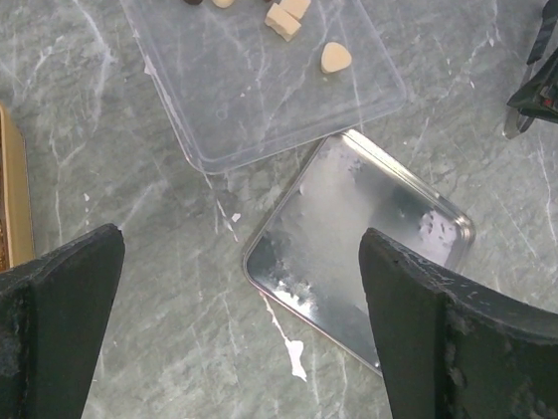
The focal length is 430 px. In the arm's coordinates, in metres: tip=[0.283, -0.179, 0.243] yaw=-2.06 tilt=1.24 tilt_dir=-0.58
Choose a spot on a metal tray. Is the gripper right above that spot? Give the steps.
Metal tray: pixel (355, 192)
Where the gripper would land: (179, 290)
Offset right in the image ~ 0.165 m
Offset up in the image ~ 0.098 m
Image right, in the arm's axes = (cos(yaw), sin(yaw)) = (cos(-2.06), sin(-2.06)) = (-0.470, -0.883)
Image up, in the arm's axes = (-sin(yaw), cos(yaw)) = (0.883, -0.470)
Move = offset right * image right + offset up * image up = 0.165 * (-0.470, -0.883) + 0.098 * (0.883, -0.470) = (0.009, -0.192) m
Target = tip + move = (0.283, -0.179) + (0.009, -0.192) = (0.292, -0.371) m
Distance to move = sqrt(0.009**2 + (-0.192)**2) = 0.192 m
Lined up (within 0.02 m)? 0.192 >= 0.02, so no
